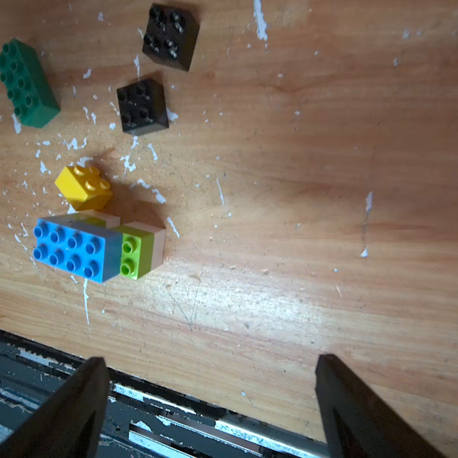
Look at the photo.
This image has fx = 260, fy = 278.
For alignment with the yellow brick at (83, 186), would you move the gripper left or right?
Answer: Left, as far as I can tell.
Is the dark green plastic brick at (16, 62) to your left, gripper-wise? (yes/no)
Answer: Yes
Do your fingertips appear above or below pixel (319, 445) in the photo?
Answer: In the photo, the fingertips are above pixel (319, 445).
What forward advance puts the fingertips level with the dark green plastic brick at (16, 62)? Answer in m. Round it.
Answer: I'd say 0.20 meters.
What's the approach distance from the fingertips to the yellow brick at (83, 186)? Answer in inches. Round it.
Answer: 5 inches in the pointing direction.
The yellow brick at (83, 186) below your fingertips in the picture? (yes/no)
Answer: No.
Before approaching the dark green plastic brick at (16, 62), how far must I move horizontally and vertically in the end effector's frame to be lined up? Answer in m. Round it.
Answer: You'd move 0.17 meters to the left and 0.10 meters up.
